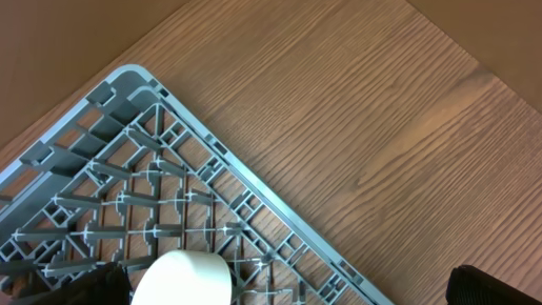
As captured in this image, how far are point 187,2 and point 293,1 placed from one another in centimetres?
16.2

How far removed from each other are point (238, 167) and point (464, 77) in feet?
1.15

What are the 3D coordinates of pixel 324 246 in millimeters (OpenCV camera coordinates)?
(53, 92, 331)

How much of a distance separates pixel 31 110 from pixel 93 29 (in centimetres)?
14.5

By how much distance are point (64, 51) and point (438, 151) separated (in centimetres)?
50.7

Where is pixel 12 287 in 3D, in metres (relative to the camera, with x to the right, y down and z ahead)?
(-0.324, 0.170, 0.438)

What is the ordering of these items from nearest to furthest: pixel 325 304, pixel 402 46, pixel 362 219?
1. pixel 325 304
2. pixel 362 219
3. pixel 402 46

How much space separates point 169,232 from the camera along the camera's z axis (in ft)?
1.43

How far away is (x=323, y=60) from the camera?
493 mm

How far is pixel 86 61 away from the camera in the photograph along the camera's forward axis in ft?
1.60

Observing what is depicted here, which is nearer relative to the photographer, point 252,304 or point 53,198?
point 252,304

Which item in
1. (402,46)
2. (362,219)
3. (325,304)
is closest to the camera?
(325,304)

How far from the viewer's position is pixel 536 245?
0.41 m

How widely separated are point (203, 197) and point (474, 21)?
0.42 metres

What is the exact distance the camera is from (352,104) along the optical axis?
1.555ft

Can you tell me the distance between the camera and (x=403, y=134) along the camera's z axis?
45.9 centimetres

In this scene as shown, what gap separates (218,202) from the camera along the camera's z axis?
1.477ft

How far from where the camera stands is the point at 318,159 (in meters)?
0.46

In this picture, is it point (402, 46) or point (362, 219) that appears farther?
point (402, 46)

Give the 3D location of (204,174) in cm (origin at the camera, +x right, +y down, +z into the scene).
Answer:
(-8.6, 2.8, 45.0)

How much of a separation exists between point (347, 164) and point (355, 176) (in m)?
0.02

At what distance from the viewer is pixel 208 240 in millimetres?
436

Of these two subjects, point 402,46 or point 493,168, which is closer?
point 493,168
